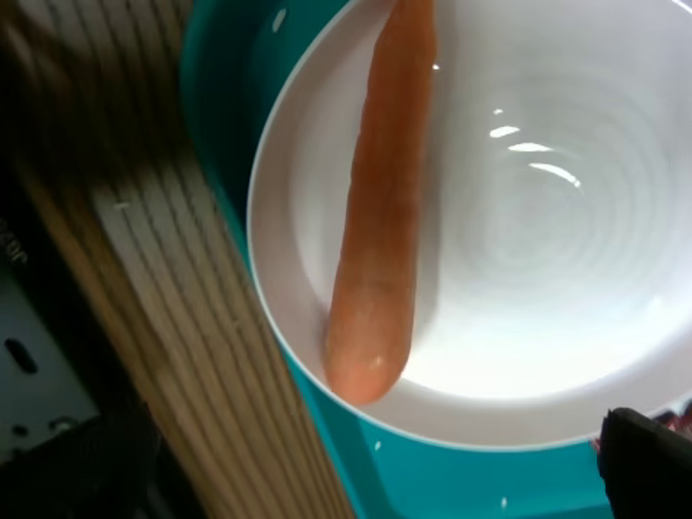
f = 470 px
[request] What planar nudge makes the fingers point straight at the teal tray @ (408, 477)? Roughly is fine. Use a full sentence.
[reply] To face the teal tray @ (408, 477) head-on, the hand should translate 2 cm to the right and 13 cm down.
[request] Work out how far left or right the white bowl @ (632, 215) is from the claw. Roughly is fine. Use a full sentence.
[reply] Centering the tool tip on the white bowl calls for a sideways translation of 9 cm to the right.
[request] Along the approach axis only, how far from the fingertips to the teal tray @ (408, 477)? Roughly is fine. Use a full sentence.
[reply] The teal tray @ (408, 477) lies ahead of the gripper tips, along the gripper axis, by 10 cm.
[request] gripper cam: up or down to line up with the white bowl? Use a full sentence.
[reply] To line up on the white bowl, the camera view shows the gripper should go up.
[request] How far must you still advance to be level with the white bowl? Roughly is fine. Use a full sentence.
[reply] Along the gripper's pointing direction, the white bowl lies ahead of the fingertips by 8 cm.
